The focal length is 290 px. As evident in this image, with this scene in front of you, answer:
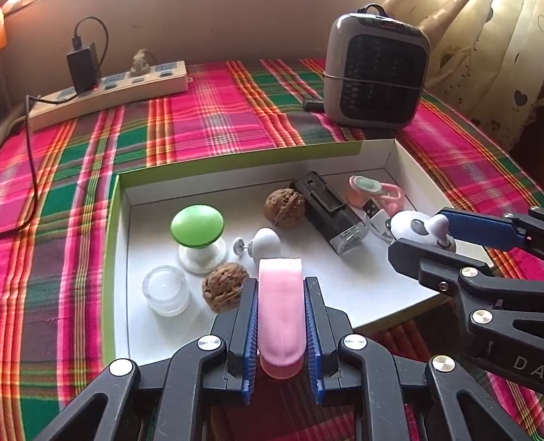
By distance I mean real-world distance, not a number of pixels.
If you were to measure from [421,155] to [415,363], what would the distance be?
28.2 centimetres

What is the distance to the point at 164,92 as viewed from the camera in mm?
357

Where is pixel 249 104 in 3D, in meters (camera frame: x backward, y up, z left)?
(-0.344, 0.147, 0.029)

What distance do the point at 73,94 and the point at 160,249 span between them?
32.4 cm

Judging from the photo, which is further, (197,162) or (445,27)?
(445,27)

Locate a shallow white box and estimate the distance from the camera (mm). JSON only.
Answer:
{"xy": [379, 150], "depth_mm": 248}

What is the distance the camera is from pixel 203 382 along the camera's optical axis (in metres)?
0.07

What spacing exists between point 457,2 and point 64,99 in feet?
2.27

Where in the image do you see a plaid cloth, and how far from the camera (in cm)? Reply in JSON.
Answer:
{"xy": [44, 222], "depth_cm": 20.2}

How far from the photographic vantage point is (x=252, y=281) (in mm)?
116

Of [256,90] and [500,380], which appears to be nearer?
[500,380]

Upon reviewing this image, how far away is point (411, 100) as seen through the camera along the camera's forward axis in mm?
282

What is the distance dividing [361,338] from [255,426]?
95 millimetres

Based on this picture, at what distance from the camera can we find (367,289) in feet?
0.60

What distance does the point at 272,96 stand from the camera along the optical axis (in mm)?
365

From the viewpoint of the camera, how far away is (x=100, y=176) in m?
0.24

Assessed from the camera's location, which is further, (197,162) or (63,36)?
(63,36)

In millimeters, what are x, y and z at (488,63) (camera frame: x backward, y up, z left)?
(-496, 393, -541)

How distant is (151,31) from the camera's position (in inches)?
16.15
